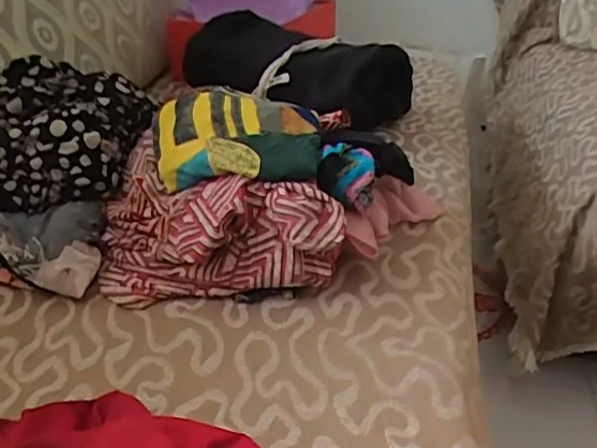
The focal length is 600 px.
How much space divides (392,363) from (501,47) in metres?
0.77

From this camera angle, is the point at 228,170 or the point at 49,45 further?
the point at 49,45

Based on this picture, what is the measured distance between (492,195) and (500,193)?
5.1 cm

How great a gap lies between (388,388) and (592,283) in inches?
20.32

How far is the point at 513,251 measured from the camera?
98.6 cm

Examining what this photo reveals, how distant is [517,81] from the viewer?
110.3 cm

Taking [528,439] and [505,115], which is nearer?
[528,439]

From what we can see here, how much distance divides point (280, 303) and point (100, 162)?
0.23 meters

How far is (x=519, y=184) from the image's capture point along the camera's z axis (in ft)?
3.41

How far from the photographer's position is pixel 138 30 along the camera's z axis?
951 mm

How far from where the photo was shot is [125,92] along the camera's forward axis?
0.66 meters

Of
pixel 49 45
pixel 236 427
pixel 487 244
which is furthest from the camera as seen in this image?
pixel 487 244

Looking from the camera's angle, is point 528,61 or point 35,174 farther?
point 528,61

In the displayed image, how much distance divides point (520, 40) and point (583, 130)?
0.26 metres

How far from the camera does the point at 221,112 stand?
0.57m

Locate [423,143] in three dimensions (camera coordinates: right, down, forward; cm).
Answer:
(16.3, -10.5, 78.6)

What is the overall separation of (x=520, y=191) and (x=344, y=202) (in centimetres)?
57.4

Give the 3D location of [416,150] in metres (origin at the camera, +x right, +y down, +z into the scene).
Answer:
(0.150, -0.094, 0.772)

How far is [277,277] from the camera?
1.735 ft

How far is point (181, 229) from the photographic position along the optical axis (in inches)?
21.00

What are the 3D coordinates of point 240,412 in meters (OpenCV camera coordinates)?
(-0.044, 0.144, 0.457)

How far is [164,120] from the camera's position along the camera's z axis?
1.929 feet

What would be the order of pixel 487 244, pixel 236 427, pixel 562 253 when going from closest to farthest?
pixel 236 427, pixel 562 253, pixel 487 244
